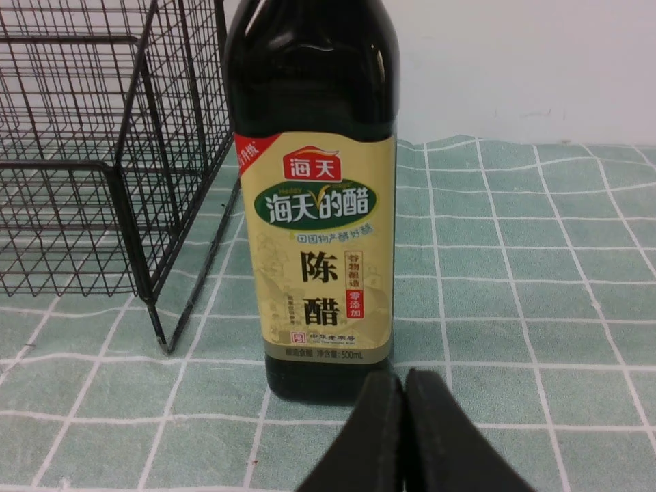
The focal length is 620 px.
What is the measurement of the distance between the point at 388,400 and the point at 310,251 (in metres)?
0.168

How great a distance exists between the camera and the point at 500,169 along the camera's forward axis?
1.780 feet

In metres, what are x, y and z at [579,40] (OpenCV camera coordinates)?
(0.217, -0.178, 0.525)

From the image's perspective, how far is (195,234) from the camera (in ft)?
1.550

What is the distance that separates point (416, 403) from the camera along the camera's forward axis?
0.097 meters

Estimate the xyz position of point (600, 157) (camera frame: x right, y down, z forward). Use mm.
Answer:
(250, -82, 554)

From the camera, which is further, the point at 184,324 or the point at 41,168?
the point at 184,324

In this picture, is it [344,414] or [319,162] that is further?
[344,414]

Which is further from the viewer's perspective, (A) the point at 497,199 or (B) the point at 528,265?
(A) the point at 497,199

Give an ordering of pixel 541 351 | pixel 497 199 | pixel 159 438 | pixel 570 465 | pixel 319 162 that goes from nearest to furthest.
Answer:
pixel 319 162 < pixel 570 465 < pixel 159 438 < pixel 541 351 < pixel 497 199

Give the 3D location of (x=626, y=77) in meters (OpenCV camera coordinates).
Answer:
(0.267, -0.151, 0.538)

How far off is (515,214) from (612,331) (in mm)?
143

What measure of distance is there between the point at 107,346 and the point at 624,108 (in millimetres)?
476

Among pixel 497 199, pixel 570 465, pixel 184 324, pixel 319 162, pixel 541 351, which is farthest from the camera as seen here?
pixel 497 199

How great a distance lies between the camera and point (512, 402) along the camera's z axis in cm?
31.9

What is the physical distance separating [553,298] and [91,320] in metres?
0.290

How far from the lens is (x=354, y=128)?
0.232 meters

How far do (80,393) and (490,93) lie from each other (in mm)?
417

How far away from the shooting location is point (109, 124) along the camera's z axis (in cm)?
61.9

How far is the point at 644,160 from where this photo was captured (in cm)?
54.2

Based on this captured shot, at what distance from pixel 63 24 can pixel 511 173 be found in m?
0.413

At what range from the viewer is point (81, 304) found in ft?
1.343

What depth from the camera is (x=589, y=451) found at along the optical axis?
0.954 ft
